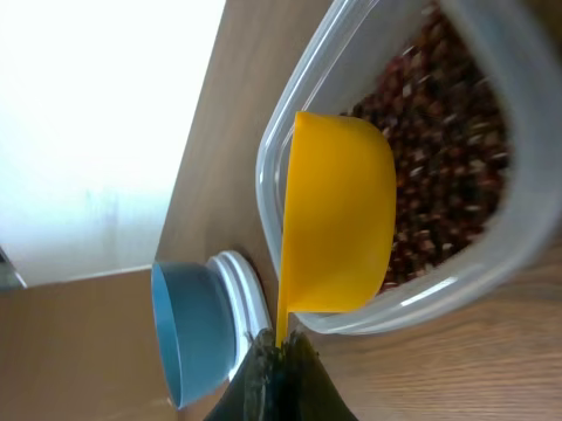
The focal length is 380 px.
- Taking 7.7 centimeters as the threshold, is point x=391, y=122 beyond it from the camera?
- yes
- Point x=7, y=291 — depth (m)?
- Somewhere near 1.104 meters.
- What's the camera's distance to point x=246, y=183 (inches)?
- Estimated at 17.8 inches.
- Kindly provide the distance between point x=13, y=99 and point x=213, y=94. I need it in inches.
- My estimate is 10.5 inches.
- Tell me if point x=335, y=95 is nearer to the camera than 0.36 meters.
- yes
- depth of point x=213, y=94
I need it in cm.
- Depth: 53.5 centimeters.
